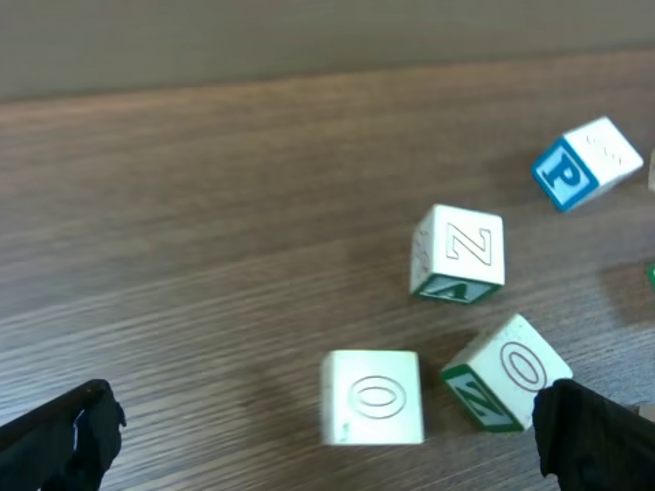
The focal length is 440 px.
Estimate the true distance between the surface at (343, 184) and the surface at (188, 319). 93 mm
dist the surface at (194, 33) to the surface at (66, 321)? 133 mm
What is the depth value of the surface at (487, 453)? 173 mm
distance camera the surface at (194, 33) 196 mm
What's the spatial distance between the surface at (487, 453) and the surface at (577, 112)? 198 mm
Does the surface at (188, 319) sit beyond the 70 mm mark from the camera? Yes
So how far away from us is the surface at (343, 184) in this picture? 213 mm
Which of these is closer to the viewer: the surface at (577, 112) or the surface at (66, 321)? The surface at (66, 321)
